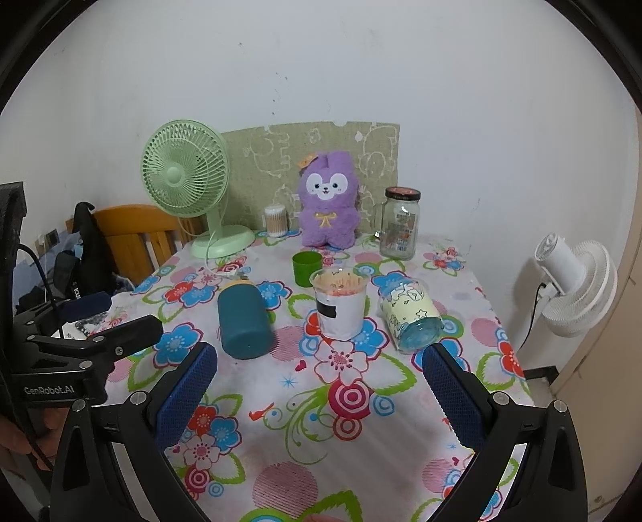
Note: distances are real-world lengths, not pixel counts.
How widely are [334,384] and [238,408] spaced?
0.360 feet

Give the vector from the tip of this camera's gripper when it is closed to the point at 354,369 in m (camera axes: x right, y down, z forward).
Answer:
(0.040, 0.075, 0.143)

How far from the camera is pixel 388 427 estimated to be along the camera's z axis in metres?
0.20

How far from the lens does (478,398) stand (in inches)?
2.52

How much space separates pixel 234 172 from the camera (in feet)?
1.96

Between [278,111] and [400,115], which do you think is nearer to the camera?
[400,115]

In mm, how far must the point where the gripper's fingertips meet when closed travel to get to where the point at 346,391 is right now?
152

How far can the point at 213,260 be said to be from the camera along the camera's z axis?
0.53 m

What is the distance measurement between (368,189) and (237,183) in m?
0.35

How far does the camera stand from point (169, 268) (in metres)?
0.50

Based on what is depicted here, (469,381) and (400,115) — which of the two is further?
(400,115)

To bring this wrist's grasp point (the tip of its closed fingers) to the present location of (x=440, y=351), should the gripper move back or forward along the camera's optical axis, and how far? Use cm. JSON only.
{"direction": "back", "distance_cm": 3.3}

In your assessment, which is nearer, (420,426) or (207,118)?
(420,426)

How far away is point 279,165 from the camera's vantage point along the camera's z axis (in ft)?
1.88

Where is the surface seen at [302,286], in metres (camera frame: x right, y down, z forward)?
(-0.030, 0.021, 0.425)

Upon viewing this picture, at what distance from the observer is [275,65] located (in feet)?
1.42

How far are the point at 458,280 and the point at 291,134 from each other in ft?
1.62

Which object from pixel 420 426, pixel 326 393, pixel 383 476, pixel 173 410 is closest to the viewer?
pixel 173 410

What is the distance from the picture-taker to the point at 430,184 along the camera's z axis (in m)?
0.54

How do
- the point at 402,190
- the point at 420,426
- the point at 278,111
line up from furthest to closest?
the point at 278,111 > the point at 402,190 > the point at 420,426

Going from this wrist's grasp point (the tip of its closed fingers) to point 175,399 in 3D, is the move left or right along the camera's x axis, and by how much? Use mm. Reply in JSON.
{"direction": "left", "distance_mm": 51}

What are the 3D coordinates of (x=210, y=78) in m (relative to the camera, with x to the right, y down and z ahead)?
(-0.289, -0.521, 0.454)

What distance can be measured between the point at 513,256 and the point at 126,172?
1302mm

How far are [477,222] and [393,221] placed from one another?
0.981ft

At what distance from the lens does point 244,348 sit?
276 millimetres

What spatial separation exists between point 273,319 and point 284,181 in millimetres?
387

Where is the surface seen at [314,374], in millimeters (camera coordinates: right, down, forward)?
(-6, 116, 270)
